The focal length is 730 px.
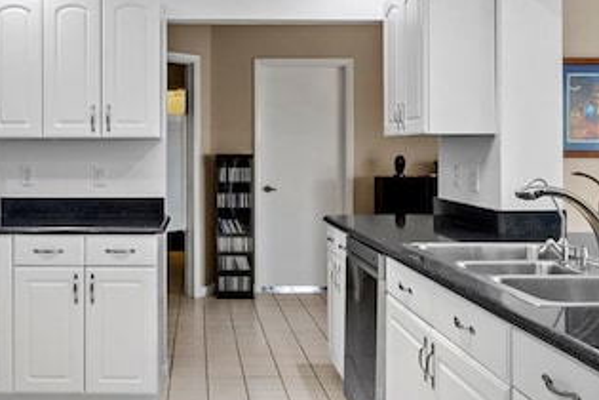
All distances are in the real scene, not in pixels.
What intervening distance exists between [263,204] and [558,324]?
505 centimetres

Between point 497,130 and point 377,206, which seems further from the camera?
point 377,206

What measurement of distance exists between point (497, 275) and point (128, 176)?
92.2 inches

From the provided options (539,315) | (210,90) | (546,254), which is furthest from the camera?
(210,90)

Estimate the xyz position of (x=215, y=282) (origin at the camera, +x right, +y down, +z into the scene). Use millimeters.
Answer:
(-765, 743, 6622)

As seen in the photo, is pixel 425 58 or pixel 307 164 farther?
pixel 307 164

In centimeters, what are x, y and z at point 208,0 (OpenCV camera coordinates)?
(-53, -117, 420)

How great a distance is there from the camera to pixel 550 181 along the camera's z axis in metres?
3.53

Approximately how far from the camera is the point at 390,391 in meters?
2.91

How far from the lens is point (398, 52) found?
12.8 feet

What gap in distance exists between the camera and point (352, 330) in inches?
137

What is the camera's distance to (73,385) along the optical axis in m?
3.49

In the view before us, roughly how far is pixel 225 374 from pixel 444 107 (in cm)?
194

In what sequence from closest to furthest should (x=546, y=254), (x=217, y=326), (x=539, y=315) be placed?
(x=539, y=315)
(x=546, y=254)
(x=217, y=326)

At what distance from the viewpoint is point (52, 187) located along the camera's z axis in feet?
13.3

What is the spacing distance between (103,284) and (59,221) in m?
0.63

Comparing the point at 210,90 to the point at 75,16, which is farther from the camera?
the point at 210,90

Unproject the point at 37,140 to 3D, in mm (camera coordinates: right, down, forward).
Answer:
(-1498, -340, 4011)

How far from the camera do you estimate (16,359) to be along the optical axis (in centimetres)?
346

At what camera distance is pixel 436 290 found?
2393 mm

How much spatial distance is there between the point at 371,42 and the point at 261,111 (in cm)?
117

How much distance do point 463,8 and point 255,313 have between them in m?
3.18

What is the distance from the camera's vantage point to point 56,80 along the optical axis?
377 cm
